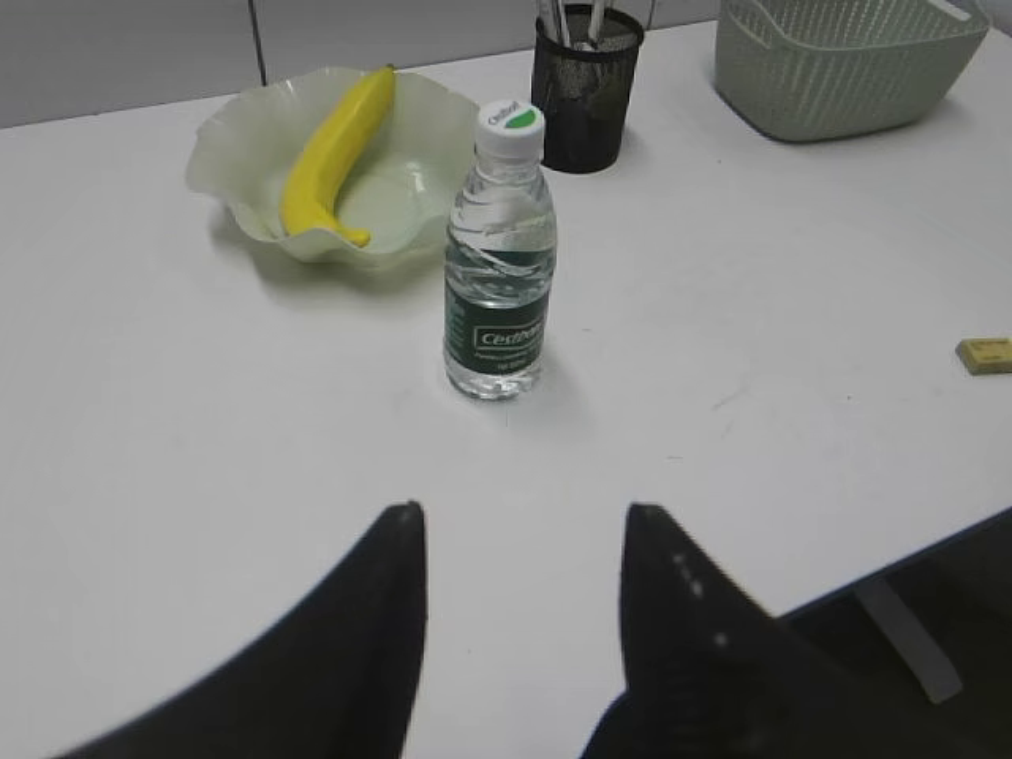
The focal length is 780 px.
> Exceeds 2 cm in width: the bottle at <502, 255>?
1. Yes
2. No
1. Yes
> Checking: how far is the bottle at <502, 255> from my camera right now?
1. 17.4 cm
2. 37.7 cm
2. 37.7 cm
